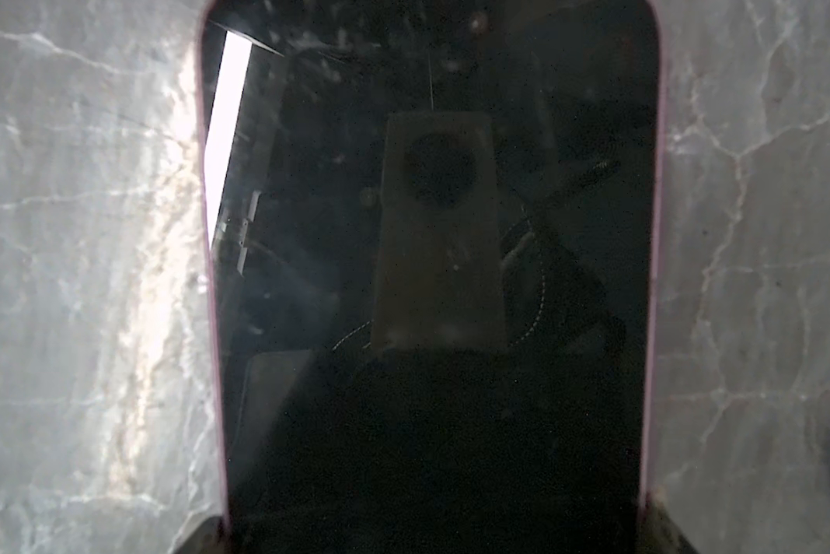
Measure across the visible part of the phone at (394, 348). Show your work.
Real size ≈ 7.5 cm
Opposite edges: (217, 351), (648, 346)
Size in the image = √((648 - 217)² + (351 - 346)²) = 431 px
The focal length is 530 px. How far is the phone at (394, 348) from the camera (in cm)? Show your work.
Distance from the camera = focal length · real size / size in the image = 530 · 7.5 / 431 = 9.2 cm
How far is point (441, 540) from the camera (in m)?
0.10
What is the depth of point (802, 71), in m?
0.09
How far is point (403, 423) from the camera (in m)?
0.09
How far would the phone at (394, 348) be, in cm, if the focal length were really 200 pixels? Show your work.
Distance from the camera = focal length · real size / size in the image = 200 · 7.5 / 431 = 3.5 cm
